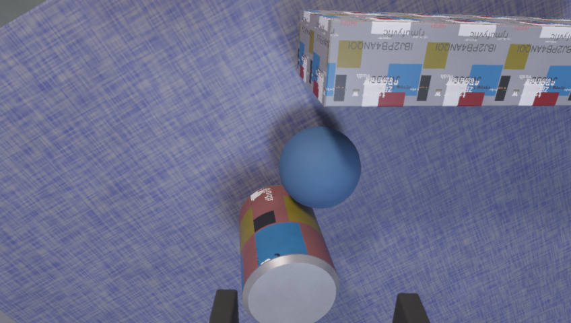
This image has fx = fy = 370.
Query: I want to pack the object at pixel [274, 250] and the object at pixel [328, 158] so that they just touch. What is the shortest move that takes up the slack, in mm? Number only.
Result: 5
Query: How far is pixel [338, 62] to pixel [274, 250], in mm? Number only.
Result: 139
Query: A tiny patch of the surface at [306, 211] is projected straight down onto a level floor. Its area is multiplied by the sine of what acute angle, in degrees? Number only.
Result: 1
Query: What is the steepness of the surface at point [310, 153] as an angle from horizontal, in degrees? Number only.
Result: 51
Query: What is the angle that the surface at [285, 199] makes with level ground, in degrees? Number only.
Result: 90
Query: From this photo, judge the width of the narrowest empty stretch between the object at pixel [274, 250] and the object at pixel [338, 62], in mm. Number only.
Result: 107
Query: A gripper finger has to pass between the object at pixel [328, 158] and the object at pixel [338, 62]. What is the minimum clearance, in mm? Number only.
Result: 39
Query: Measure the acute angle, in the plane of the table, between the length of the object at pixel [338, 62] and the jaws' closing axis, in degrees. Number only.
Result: 1
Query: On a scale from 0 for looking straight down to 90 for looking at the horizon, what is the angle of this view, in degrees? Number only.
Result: 27
